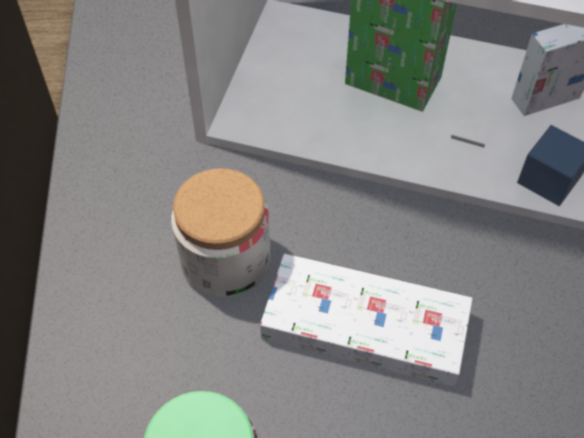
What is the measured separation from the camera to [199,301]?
0.788 m

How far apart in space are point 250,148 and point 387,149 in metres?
0.143

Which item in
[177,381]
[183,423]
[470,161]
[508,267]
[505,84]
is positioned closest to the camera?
[183,423]

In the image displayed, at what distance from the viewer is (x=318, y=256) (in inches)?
32.09

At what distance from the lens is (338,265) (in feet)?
2.655

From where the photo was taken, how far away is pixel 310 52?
95.3 cm

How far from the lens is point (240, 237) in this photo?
0.715m

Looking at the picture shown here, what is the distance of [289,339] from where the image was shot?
0.751 meters

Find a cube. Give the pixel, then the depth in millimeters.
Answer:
(553, 165), 801 millimeters

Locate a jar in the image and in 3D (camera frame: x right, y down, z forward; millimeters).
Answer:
(222,232), at (-60, 11, 716)

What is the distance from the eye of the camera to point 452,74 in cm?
93.4

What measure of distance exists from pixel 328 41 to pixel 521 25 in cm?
23.4

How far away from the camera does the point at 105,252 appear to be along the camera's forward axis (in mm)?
818

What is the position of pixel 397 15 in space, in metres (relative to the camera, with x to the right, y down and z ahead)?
(0.102, -0.197, 0.814)

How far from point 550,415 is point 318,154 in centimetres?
34.0

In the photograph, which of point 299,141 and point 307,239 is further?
point 299,141

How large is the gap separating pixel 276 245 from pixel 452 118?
0.242m

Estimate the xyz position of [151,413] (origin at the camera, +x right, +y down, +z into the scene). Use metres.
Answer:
(-0.121, 0.169, 0.726)

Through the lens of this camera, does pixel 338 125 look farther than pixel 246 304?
Yes
